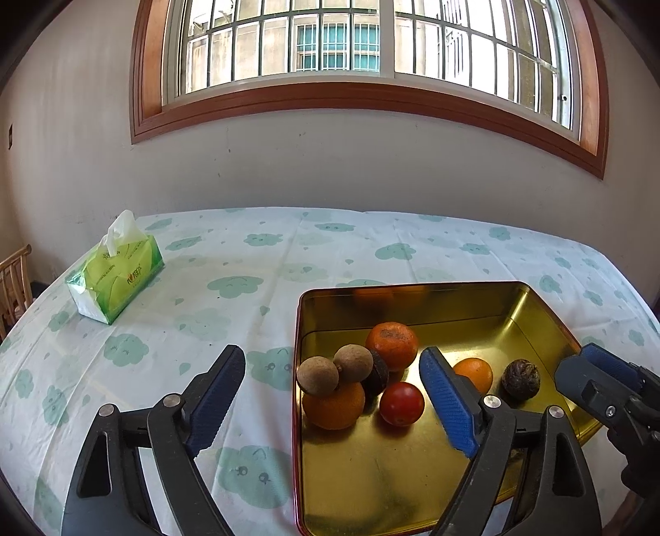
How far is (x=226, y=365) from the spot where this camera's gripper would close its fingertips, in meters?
0.057

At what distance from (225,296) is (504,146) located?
2.295 ft

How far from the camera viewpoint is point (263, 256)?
1.141 feet

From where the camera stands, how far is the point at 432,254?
362 mm

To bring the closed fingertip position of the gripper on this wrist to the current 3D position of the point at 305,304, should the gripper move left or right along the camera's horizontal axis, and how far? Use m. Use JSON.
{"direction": "left", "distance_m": 0.020}

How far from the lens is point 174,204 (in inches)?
25.53

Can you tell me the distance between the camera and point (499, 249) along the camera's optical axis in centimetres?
38.9

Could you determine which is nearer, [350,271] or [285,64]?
[350,271]

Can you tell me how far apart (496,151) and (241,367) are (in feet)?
2.297

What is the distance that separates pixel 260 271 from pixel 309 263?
0.212 feet

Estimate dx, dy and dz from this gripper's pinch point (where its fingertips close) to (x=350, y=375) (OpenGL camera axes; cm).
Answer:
(1.2, -2.2, -1.1)

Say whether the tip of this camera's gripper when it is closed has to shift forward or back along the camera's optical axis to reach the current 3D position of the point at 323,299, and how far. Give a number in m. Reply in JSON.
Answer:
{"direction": "forward", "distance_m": 0.074}

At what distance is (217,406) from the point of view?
0.251 feet

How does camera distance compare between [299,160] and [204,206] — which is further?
[204,206]

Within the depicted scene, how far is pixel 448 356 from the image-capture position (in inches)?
8.04

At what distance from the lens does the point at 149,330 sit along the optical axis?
21.9cm

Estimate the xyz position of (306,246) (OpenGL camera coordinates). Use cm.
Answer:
(-3.6, 4.9, -37.3)

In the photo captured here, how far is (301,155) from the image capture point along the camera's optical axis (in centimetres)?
55.8

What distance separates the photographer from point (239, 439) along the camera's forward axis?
14.1 cm

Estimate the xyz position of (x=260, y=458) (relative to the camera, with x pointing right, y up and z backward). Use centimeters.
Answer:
(-4.6, -11.8, -13.1)

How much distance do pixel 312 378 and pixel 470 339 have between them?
0.559ft

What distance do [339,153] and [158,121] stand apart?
54.3 cm

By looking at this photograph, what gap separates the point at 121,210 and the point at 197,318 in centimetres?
81.7

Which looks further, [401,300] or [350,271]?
[350,271]

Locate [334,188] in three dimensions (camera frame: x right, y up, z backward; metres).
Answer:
(0.009, 0.223, -0.597)

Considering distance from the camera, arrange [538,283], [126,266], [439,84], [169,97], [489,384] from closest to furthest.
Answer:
[489,384] → [126,266] → [538,283] → [439,84] → [169,97]

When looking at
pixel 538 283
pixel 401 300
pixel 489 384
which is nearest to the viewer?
pixel 489 384
